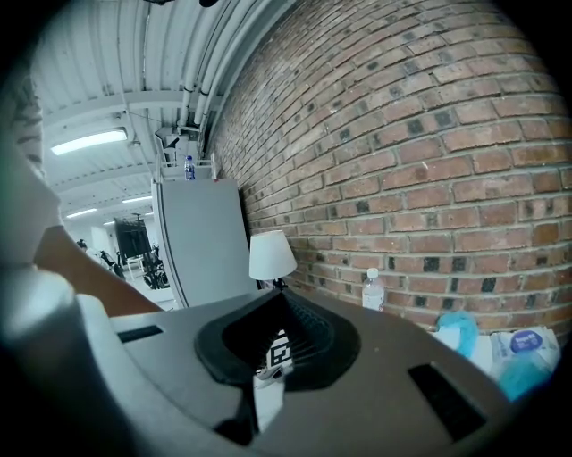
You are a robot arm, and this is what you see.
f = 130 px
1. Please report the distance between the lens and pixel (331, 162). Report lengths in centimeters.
42.0 cm
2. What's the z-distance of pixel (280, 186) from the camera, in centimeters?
64.7 cm
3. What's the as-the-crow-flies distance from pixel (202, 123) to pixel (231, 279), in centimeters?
176.2 cm
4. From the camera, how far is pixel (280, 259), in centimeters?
51.3 cm
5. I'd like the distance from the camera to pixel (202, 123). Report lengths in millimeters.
1260 mm
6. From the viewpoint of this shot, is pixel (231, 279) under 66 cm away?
no
